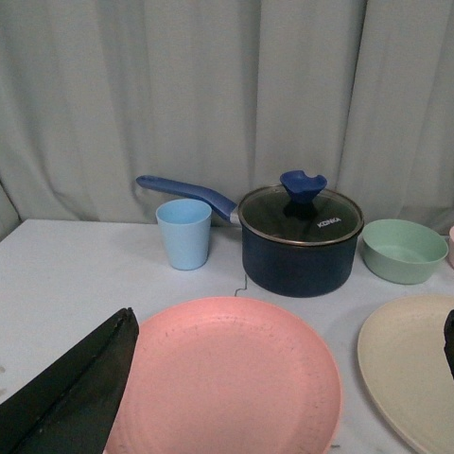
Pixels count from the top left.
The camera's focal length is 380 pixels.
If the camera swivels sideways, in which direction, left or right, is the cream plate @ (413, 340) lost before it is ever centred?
left
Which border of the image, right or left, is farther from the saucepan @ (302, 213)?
left
